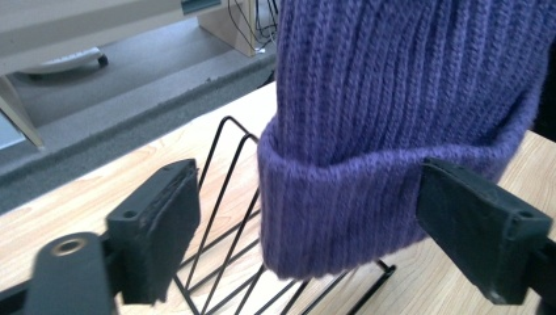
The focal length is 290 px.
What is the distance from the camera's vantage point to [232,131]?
460mm

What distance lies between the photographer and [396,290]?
0.308m

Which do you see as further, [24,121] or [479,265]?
[24,121]

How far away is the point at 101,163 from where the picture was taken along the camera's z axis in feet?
3.776

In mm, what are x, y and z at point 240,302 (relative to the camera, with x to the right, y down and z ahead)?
(-39, 151, 296)

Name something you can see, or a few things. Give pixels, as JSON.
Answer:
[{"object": "folded cuff", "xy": [335, 211]}]

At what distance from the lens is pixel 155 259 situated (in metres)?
0.071

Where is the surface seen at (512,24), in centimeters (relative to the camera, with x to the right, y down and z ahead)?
(8.5, -4.8, 10.2)

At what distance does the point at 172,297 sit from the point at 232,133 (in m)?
0.249

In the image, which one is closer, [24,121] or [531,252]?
[531,252]

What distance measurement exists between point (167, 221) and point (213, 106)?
54.16 inches

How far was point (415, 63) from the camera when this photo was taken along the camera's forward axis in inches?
4.11

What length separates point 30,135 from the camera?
1.135m

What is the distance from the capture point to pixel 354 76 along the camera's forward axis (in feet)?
0.323

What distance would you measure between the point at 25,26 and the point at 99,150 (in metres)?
0.485

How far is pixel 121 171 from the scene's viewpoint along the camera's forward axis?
0.402 meters

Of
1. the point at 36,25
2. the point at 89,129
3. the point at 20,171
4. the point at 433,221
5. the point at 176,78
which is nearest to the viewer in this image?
the point at 433,221

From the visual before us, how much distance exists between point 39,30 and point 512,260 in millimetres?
1366
